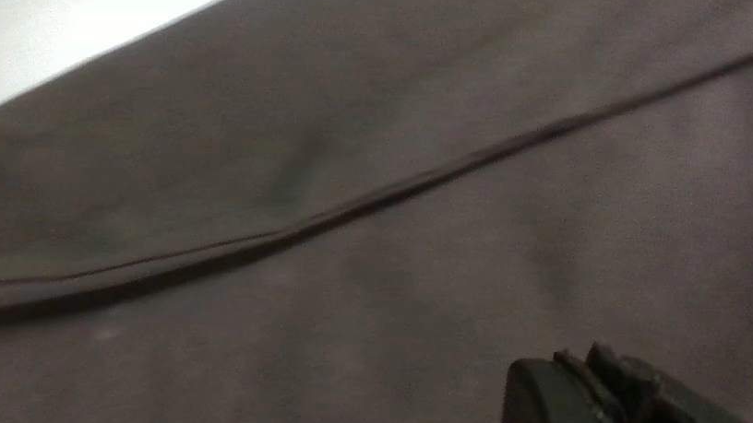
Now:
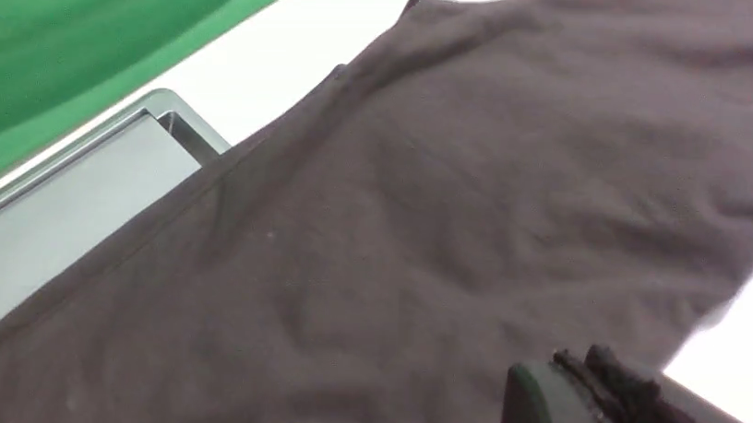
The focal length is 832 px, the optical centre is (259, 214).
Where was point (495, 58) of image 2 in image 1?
out of view
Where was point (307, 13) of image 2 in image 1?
out of view
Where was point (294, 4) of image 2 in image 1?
out of view
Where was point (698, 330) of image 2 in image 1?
out of view
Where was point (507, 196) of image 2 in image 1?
out of view
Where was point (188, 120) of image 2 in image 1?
out of view
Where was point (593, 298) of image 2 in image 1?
out of view
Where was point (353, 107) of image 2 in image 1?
out of view
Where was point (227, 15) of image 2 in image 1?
out of view
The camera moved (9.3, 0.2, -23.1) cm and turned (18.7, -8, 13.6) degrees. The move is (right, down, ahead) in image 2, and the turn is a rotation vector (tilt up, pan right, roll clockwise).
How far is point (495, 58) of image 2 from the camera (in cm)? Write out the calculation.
In image 1: out of view, so can't triangulate
Estimated depth ≈ 51.0 cm
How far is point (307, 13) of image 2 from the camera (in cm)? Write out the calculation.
In image 1: out of view, so can't triangulate
Estimated depth ≈ 55.1 cm
